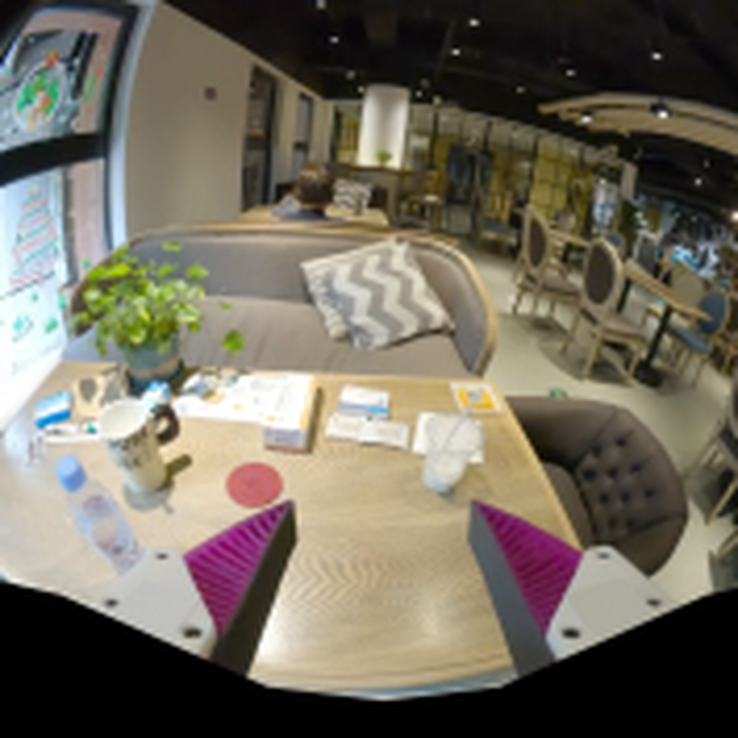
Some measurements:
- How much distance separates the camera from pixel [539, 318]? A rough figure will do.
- ~320 centimetres.
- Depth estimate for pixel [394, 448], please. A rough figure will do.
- ~63 centimetres.
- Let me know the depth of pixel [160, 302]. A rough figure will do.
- ~59 centimetres.
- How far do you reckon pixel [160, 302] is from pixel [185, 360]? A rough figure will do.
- ~66 centimetres.
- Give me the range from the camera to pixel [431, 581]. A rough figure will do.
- ~42 centimetres.
